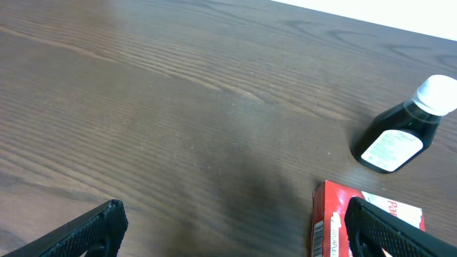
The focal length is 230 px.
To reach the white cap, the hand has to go right.
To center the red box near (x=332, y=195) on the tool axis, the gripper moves 0.092m right and 0.072m down.
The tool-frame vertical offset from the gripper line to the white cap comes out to 0.014m up.
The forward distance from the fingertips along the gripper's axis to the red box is 0.087m.
